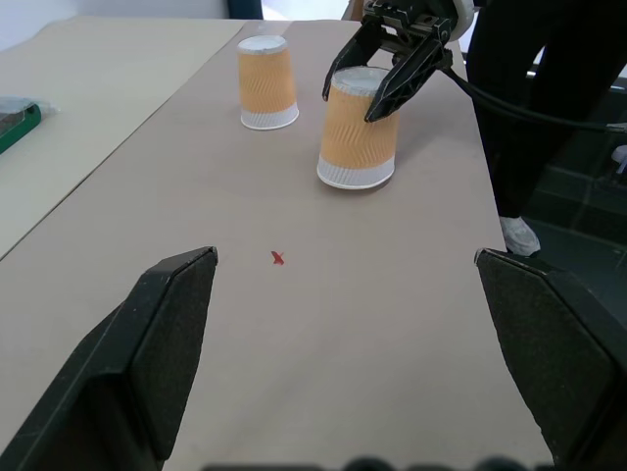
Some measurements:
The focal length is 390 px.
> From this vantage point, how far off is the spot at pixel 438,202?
33.7 cm.
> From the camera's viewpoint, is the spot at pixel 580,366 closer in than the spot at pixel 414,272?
Yes.
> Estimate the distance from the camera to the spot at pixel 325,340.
24.4 cm.
